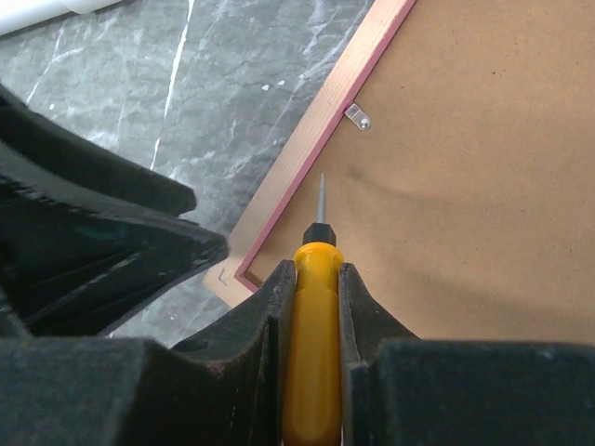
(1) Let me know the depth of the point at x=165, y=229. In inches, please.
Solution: 6.4
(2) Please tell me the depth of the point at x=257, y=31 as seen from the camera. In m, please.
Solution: 0.256
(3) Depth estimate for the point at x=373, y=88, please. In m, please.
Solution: 0.219
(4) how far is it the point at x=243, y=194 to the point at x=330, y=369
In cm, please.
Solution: 16.7
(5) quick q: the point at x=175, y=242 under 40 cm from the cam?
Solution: yep
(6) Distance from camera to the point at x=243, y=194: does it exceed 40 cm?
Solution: nope
